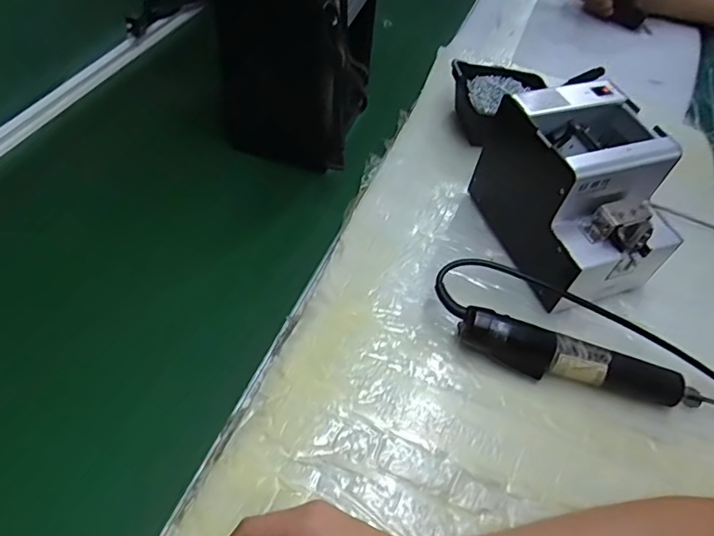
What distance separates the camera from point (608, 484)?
0.432 metres

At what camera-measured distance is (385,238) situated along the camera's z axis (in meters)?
0.575

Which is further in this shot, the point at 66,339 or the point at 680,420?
the point at 66,339

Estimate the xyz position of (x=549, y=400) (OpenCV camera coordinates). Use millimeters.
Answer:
(174, 120, 470)

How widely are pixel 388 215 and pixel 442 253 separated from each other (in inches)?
3.04

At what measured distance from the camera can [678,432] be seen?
46.4 centimetres

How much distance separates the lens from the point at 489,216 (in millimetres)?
593

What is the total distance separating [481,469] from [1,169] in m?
0.644

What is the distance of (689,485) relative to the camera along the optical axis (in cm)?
43.6

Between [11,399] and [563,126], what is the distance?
74.7cm

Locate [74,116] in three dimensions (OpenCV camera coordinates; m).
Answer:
(-0.337, -0.180, 0.619)

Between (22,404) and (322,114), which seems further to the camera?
(22,404)

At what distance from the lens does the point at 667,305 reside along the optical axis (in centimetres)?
59.5

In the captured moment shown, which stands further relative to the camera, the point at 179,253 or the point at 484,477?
the point at 179,253

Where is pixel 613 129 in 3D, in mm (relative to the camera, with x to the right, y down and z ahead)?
(269, -145, 545)

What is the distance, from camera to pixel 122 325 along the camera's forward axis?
2.323 ft

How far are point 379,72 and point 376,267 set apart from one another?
0.741 metres

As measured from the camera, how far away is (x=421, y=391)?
461 millimetres

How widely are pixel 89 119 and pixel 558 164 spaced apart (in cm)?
53.0

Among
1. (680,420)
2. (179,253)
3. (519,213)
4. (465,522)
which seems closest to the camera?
(465,522)

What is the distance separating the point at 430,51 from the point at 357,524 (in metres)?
0.971

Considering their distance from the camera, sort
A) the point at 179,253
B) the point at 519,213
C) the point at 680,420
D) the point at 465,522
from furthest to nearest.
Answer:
1. the point at 179,253
2. the point at 519,213
3. the point at 680,420
4. the point at 465,522

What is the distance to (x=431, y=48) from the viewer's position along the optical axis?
1.071m
